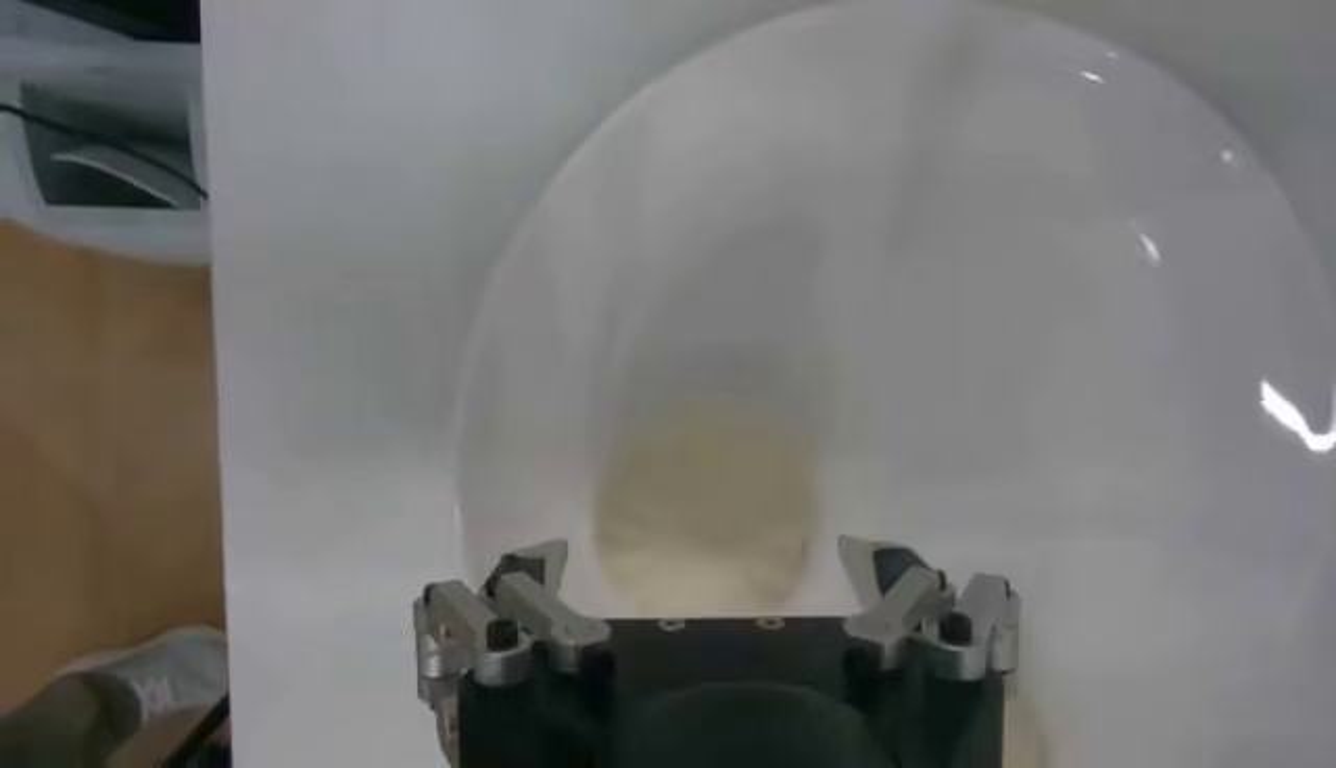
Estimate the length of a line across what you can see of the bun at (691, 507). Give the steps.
Real span ≈ 8.3 cm
Opposite edges: (593, 507), (817, 507)
Span in the image = 817 − 593 = 224 px
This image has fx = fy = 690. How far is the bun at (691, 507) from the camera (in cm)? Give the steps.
Depth = focal length × real span ÷ span in the image = 690 × 8.3 ÷ 224 = 25.6 cm
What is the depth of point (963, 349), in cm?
25.0
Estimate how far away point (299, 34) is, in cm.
23.5
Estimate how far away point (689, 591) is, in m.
0.257
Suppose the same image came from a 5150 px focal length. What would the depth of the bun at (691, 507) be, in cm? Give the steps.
Depth = focal length × real span ÷ span in the image = 5150 × 8.3 ÷ 224 = 190.8 cm
